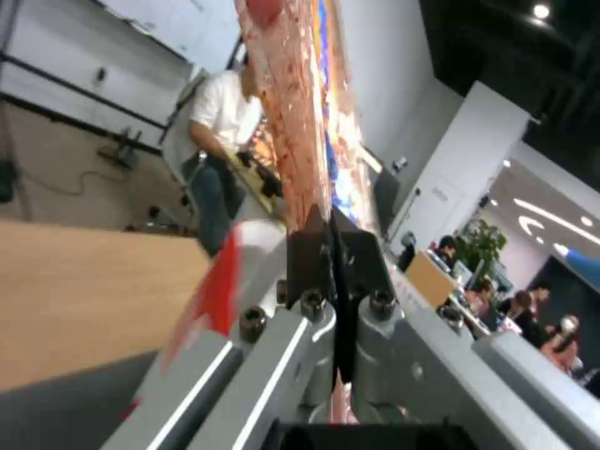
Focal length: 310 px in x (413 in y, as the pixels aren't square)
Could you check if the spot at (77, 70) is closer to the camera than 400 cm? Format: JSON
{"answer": true}
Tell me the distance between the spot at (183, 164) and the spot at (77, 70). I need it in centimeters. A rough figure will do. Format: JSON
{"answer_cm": 120}
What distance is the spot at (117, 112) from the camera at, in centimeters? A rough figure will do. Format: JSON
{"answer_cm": 261}
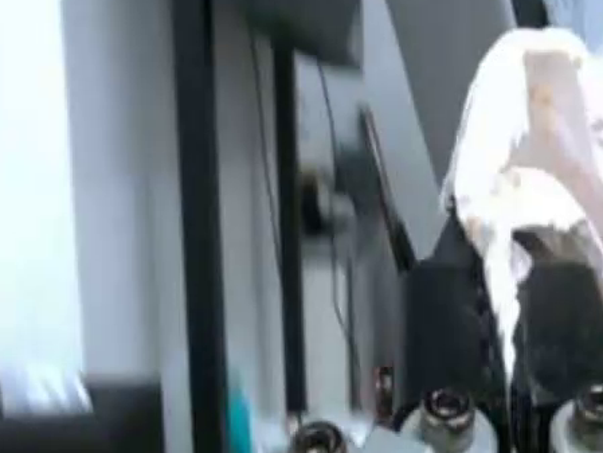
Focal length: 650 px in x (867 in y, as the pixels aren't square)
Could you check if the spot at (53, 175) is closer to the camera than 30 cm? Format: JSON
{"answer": false}
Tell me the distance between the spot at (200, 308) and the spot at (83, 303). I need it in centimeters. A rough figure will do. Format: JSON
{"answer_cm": 17}
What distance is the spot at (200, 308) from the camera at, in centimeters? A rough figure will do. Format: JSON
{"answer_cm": 94}
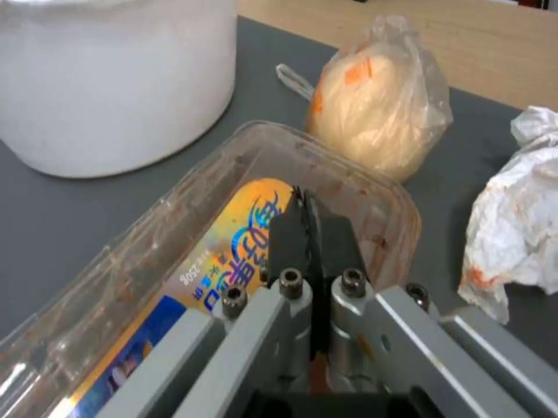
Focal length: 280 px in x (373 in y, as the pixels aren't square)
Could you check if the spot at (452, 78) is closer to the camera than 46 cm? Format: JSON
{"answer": true}
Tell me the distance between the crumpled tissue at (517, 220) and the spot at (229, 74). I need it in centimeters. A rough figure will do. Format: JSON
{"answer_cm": 21}
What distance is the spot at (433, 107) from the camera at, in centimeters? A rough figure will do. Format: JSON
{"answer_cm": 17}
